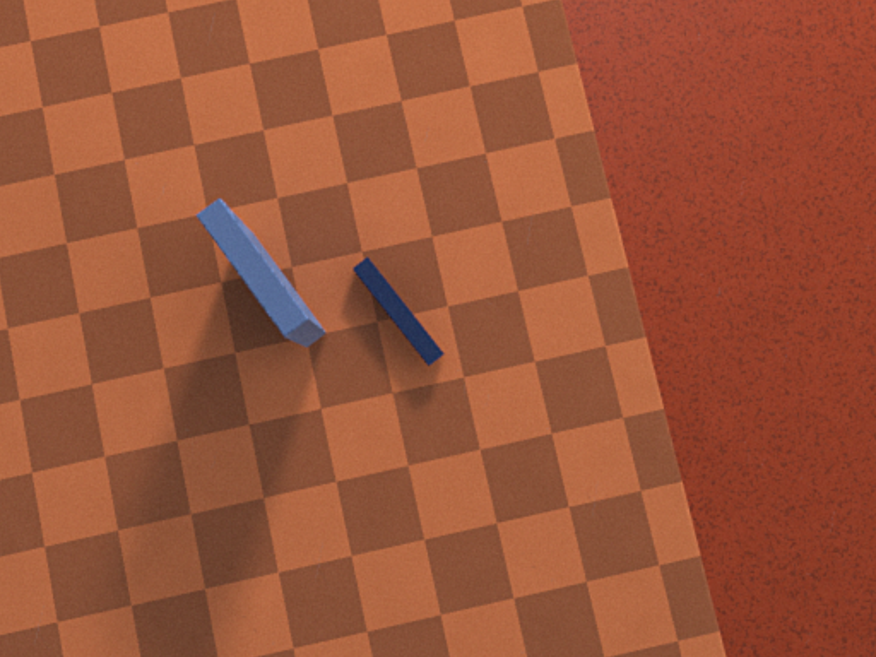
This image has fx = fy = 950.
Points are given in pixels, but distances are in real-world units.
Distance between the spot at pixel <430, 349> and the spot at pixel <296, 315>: 5.1 inches
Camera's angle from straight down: 4 deg
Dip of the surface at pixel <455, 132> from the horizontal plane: 0 deg
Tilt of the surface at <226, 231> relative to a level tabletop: 0 deg
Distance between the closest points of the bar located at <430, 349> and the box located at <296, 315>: 1.5 inches
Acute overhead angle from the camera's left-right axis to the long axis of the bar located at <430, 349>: 52 deg
